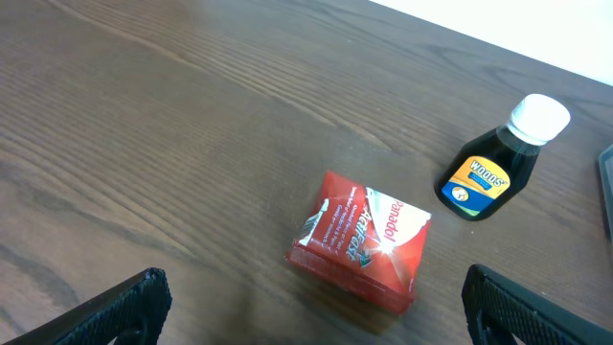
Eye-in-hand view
remaining stroke from fingertips to the red box near <358, 247>: 9 cm
remaining stroke from fingertips to the dark bottle near <486, 175>: 14 cm
the red box near <358, 247> left or right of hand: right
the dark bottle near <486, 175> sideways correction: right: 13 cm
